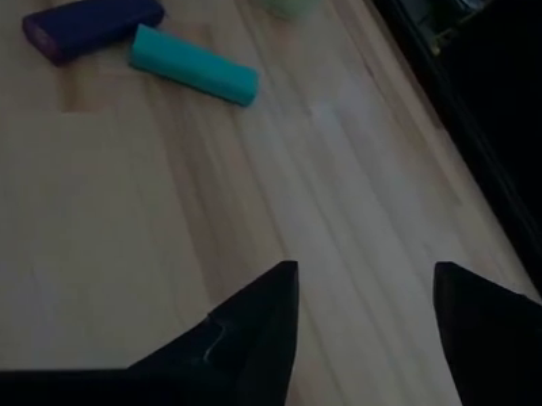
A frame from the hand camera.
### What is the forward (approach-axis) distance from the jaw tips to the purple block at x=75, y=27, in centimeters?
The purple block at x=75, y=27: 15.0 centimeters.

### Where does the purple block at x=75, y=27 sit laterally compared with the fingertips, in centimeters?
14.1 centimeters to the left, more or less.

